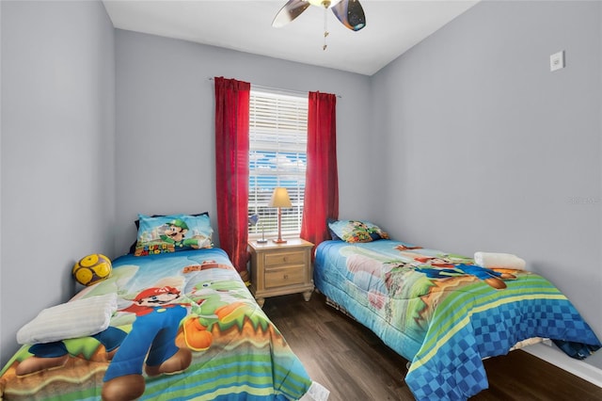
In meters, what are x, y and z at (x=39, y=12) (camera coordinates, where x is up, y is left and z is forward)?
(0.92, 1.28, 1.32)

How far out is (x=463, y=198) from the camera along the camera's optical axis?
251cm

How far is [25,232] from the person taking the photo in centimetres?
122

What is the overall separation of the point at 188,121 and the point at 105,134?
77cm

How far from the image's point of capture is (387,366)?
71.3 inches

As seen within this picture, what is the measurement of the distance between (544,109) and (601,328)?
147cm

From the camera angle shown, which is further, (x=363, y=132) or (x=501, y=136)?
(x=363, y=132)

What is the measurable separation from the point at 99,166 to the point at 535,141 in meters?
3.38

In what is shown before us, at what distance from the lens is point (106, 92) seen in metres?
2.37

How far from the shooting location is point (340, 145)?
3.55 meters

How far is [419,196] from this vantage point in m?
3.01

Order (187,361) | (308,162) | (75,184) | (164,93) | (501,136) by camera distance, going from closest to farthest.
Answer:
(187,361)
(75,184)
(501,136)
(164,93)
(308,162)

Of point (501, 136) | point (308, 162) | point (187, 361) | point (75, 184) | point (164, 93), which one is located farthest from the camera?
point (308, 162)

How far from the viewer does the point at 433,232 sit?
2.82 meters

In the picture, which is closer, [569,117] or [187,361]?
[187,361]

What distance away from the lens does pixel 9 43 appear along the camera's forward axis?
3.68 feet

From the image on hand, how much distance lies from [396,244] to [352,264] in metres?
0.75

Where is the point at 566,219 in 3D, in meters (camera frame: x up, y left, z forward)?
(-0.13, -1.80, 1.82)

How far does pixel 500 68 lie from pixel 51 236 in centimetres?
331

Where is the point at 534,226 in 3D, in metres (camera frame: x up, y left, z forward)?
(-0.19, -1.73, 1.99)

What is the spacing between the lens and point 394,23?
2.59 m

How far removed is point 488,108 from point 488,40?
1.90ft
